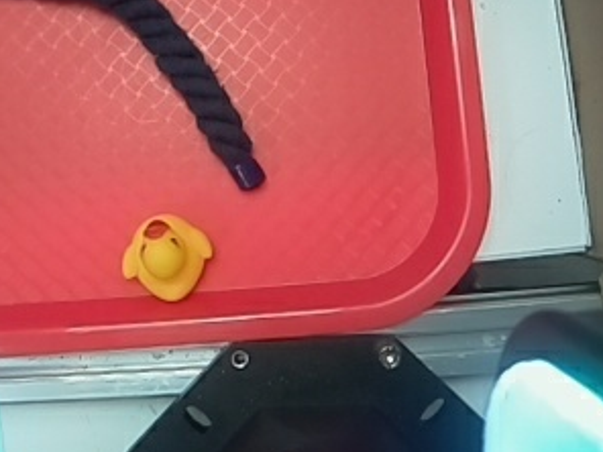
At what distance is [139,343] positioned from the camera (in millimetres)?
282

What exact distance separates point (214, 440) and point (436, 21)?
19.7 cm

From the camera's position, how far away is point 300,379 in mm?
276

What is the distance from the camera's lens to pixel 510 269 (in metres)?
0.311

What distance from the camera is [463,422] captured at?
0.894 feet

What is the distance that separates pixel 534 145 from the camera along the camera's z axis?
309 mm

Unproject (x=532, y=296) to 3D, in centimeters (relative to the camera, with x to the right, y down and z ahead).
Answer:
(10.2, 3.1, 31.2)

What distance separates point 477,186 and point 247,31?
0.119 metres

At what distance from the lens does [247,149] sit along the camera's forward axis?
0.943 feet

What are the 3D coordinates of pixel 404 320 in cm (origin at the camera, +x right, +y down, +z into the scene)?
(4.3, 4.0, 29.6)

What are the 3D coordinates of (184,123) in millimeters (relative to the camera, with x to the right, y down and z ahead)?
(-50, -44, 288)

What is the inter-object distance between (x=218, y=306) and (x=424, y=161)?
0.358 feet

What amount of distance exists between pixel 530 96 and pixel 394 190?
2.99 inches

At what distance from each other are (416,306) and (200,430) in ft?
0.334

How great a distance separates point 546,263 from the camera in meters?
0.312

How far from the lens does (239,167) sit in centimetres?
28.7

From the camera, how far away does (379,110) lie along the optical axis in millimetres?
298

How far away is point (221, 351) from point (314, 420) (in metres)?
0.049
